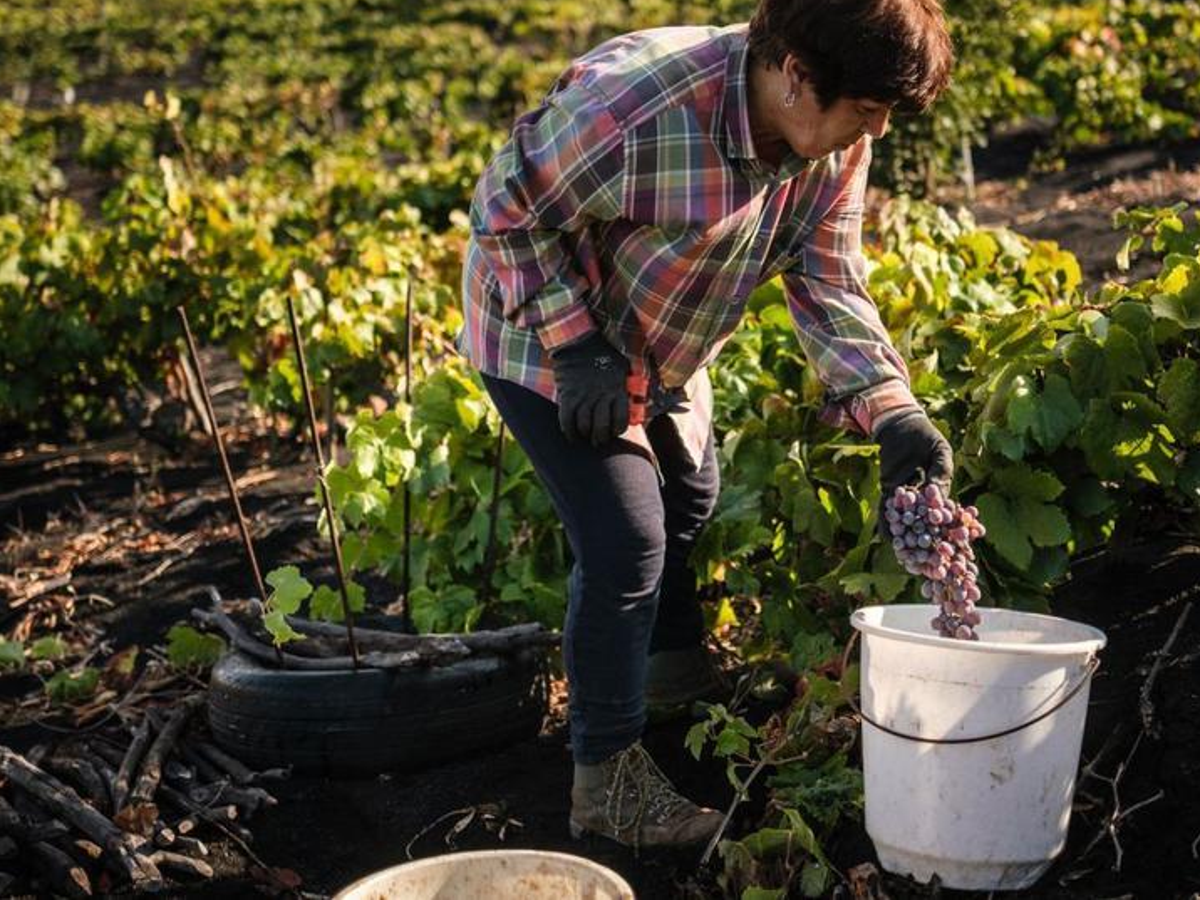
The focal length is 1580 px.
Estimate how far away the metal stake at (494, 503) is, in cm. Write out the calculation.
Edge pixels: (503, 421), (486, 605)
Actual size ≈ 39.8 cm
Size in the image = √((503 − 486)² + (605 − 421)²) = 185 px
Depth = focal length × actual size ÷ size in the image = 1580 × 39.8 ÷ 185 = 339.9 cm
